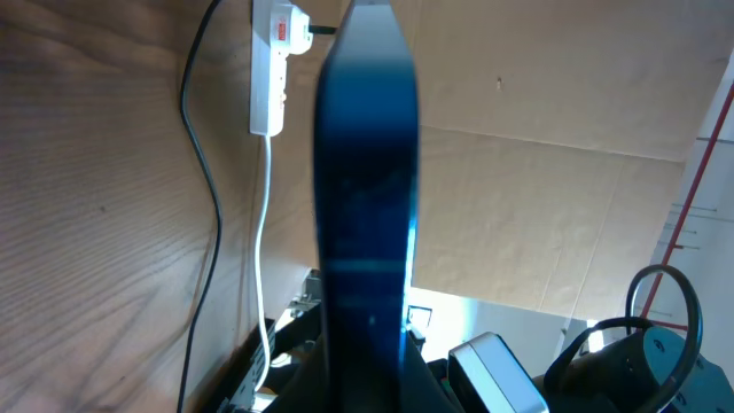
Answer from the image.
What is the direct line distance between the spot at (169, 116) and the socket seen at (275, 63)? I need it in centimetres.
About 17.6 centimetres
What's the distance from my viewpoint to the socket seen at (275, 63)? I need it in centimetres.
About 44.2 centimetres
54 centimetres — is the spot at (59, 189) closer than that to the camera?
Yes
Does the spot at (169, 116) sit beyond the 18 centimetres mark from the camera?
Yes
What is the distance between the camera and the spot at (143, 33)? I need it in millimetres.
About 264 millimetres
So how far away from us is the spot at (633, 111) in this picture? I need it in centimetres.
About 77.1 centimetres
